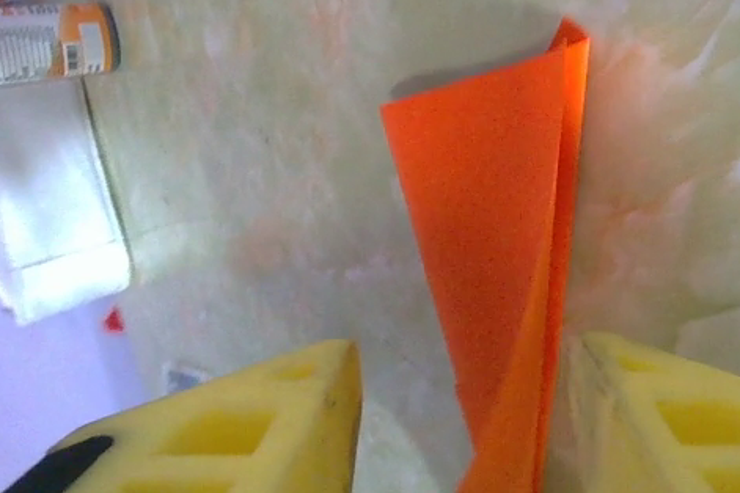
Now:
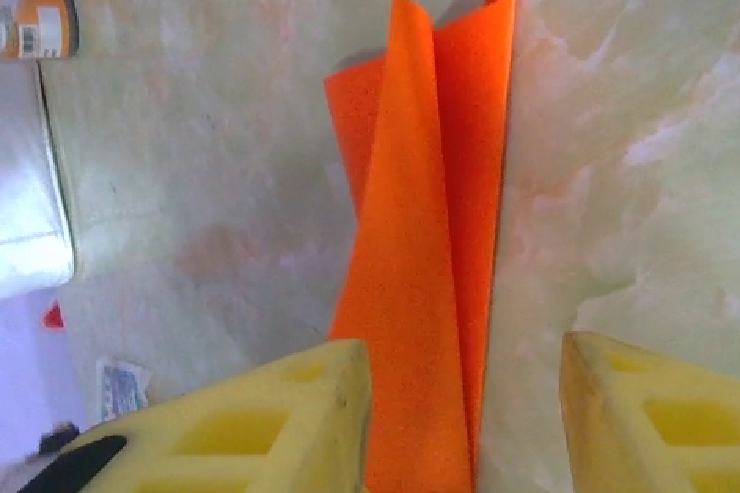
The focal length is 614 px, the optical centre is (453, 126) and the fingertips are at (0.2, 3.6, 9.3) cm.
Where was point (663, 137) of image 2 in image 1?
out of view
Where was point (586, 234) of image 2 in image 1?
[688, 254]
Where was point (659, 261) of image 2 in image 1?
out of view
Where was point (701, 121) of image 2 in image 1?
out of view
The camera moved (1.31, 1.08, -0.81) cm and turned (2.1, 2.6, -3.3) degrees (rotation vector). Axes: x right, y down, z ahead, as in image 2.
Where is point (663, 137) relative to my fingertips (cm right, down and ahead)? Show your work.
Same point in image 1: out of view, so can't triangulate
Estimated depth ≈ 13.1 cm
Right of the camera = (x - centre x) * depth / focal length = (663 - 453) * 13.1 / 614 = 4.5 cm
Down from the camera = (y - centre y) * depth / focal length = (137 - 126) * 13.1 / 614 = 0.2 cm
Offset = (right, down, depth) - fingertips = (4.5, 0.2, 13.1) - (0.2, 3.6, 9.3) = (4.3, -3.4, 3.8) cm
Is that point where the fingertips would close? no
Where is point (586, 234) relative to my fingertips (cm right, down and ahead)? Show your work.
Same point in image 1: (688, 254)
Lens distortion: small
With the camera's turn undone = (688, 254) rotated by (-2.1, -2.6, 3.3) degrees = (650, 288)
Parallax in x = 650 - 586 = 64 px
Pixels from centre = 650 - 453 = 197 px
Depth = (focal length * move right - pixels from centre * move ahead) / parallax = (614 * 1.31 - 197 * (-0.81)) / 64 = (804.34 - (-159.57)) / 64 = 963.91 / 64 = 15.1 cm
Right of the camera = (x - centre x) * depth / focal length = (586 - 453) * 15.1 / 614 = 3.3 cm
Down from the camera = (y - centre y) * depth / focal length = (234 - 126) * 15.1 / 614 = 2.7 cm
Offset = (right, down, depth) - fingertips = (3.3, 2.7, 15.1) - (0.2, 3.6, 9.3) = (3.1, -0.9, 5.8) cm
Is that point where the fingertips would close? no
